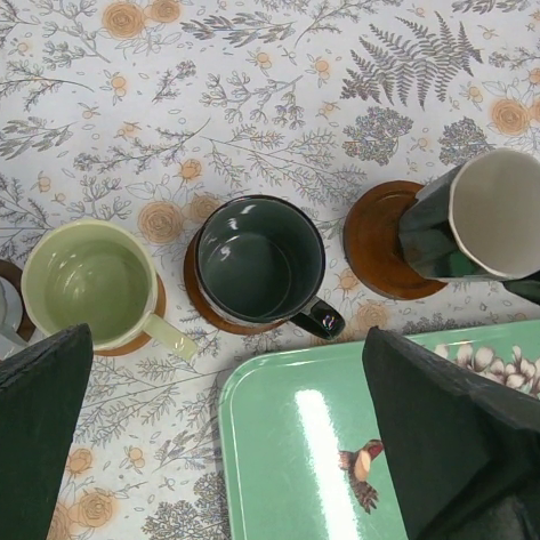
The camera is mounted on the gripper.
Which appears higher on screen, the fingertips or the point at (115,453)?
the fingertips
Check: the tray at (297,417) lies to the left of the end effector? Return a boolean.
false
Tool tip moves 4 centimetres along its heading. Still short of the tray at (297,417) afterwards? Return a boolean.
true
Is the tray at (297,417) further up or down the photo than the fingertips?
down
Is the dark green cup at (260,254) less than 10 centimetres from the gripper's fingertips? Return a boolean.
false
